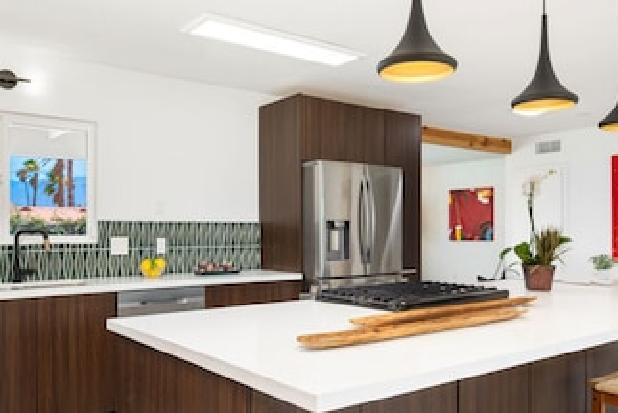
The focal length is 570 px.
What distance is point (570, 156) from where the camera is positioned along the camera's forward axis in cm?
695

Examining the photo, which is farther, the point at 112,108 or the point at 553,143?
the point at 553,143

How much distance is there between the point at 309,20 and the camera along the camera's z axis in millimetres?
3447

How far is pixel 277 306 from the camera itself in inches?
102

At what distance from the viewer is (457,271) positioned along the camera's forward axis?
9.30 meters

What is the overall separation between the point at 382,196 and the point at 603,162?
3104 millimetres

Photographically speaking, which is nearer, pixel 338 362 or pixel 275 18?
pixel 338 362

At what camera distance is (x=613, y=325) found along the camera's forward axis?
203 centimetres

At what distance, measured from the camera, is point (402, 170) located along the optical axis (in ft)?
18.2

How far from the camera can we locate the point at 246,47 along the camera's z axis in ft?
12.8

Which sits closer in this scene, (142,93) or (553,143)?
(142,93)

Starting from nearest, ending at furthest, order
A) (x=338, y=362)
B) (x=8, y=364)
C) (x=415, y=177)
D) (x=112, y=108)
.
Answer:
1. (x=338, y=362)
2. (x=8, y=364)
3. (x=112, y=108)
4. (x=415, y=177)

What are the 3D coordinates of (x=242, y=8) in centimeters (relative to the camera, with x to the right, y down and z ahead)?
(-37, -112, 328)

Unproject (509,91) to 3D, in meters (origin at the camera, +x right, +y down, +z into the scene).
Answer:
(1.81, -1.03, 5.13)

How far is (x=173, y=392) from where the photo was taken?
71.9 inches

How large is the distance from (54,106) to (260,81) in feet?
5.25

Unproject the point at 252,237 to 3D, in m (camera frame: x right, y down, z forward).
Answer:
(-0.52, 0.29, 5.25)

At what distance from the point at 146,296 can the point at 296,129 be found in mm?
1895

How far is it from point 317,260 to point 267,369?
3.34m

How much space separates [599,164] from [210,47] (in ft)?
16.2

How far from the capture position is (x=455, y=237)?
9.37 m

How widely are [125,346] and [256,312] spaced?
21.5 inches

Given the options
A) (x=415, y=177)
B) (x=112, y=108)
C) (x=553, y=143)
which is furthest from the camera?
(x=553, y=143)
